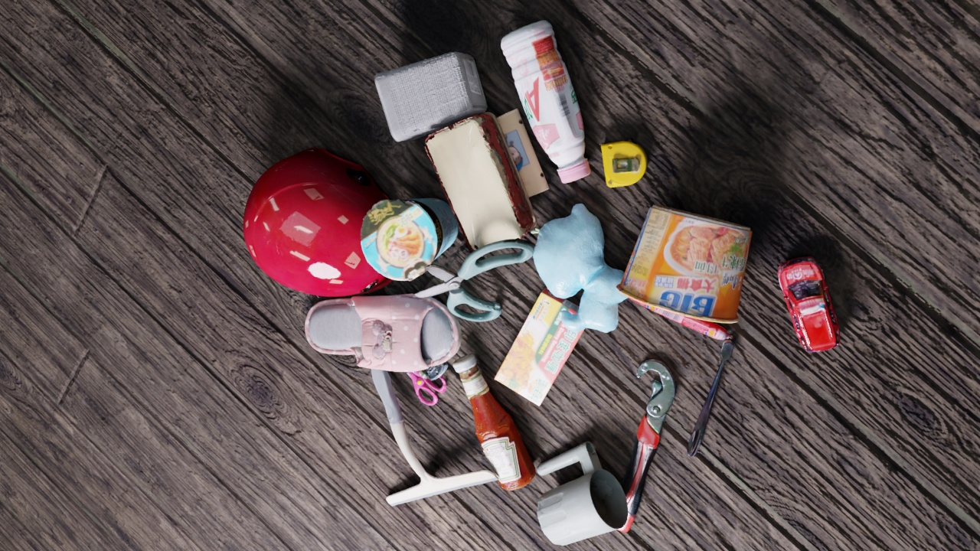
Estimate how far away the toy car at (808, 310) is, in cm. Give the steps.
Edge pixels: (795, 258), (824, 351)
Actual size across the line of sight ≈ 11.9 cm
Size in pixels = √((824 - 795)² + (351 - 258)²) = 97 px
Focal length ≈ 700 px
Distance = focal length · actual size / size in pixels = 700 · 11.9 / 97 = 85.9 cm
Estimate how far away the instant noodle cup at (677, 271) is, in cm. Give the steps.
Edge pixels: (632, 252), (743, 278)
Actual size across the line of sight ≈ 13.8 cm
Size in pixels = √((743 - 632)² + (278 - 252)²) = 114 px
Distance = focal length · actual size / size in pixels = 700 · 13.8 / 114 = 84.7 cm
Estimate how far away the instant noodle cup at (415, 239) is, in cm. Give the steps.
Edge pixels: (360, 233), (458, 233)
Actual size across the line of sight ≈ 13.3 cm
Size in pixels = 458 - 360 = 98 px
Distance = focal length · actual size / size in pixels = 700 · 13.3 / 98 = 95.0 cm
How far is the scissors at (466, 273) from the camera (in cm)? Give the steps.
Edge pixels: (415, 296), (533, 246)
Actual size across the line of sight ≈ 17.1 cm
Size in pixels = √((533 - 415)² + (296 - 246)²) = 128 px
Distance = focal length · actual size / size in pixels = 700 · 17.1 / 128 = 93.5 cm
